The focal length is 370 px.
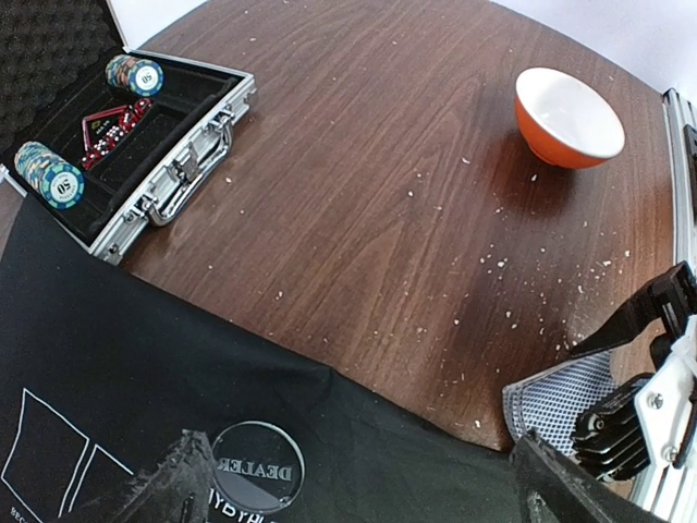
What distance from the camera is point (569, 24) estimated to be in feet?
1.417

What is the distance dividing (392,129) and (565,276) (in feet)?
0.653

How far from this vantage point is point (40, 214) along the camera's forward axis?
202mm

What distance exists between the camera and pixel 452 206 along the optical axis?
0.287 metres

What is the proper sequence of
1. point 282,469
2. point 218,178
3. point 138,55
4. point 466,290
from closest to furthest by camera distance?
point 282,469
point 466,290
point 218,178
point 138,55

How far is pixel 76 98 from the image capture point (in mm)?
285

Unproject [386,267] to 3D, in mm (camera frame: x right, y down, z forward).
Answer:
(19, -4, 263)

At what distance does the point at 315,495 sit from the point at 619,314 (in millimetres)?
208

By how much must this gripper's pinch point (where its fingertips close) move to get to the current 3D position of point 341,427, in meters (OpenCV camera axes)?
(-0.012, 0.042, 0.116)

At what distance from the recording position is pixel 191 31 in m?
0.385

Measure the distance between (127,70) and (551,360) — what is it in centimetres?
47.3

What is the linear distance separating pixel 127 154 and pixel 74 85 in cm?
14.1

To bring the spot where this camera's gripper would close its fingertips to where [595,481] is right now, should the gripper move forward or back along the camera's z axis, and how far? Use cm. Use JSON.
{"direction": "back", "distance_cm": 3.2}

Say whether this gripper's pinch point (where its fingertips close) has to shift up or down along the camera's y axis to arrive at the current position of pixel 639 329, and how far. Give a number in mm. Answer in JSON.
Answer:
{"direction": "up", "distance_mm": 22}

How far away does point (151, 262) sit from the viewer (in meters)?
0.254

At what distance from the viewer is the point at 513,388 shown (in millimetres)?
223

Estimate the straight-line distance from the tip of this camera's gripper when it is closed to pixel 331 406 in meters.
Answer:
0.123

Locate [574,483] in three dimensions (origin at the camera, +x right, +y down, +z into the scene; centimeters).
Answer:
(4.7, 4.6, 6.2)

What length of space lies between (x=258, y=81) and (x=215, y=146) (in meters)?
0.109

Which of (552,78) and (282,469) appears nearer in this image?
(282,469)

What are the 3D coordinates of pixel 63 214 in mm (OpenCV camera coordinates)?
(-258, -51, 246)

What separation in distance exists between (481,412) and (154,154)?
0.300 m

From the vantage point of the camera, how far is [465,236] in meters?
0.277

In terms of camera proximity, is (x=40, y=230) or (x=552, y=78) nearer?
(x=40, y=230)

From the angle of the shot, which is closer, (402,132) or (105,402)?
(105,402)

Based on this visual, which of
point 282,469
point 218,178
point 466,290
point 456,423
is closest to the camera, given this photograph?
point 282,469

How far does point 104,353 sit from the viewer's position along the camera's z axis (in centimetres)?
20.2
